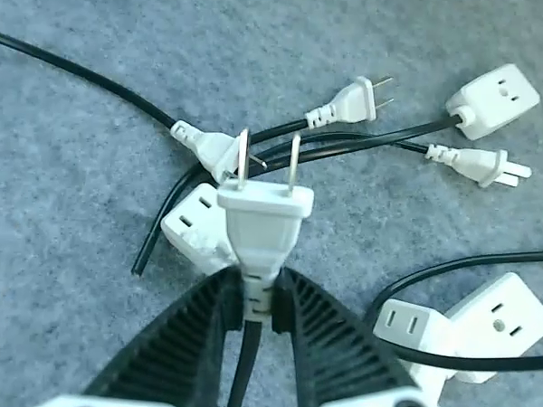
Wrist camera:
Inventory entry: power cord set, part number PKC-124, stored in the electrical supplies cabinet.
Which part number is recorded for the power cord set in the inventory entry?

Part number PKC-124

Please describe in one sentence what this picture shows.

A black gripper holds a white two-prong plug above a mottled grey surface on which several other white plugs and sockets with black cords are lying.

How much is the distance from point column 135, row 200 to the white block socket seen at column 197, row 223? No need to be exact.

4 centimeters

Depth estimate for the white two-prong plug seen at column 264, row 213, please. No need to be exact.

11 centimeters

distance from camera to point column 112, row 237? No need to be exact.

19 centimeters

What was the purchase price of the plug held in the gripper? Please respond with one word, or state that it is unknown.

Unknown

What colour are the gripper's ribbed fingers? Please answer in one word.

Black

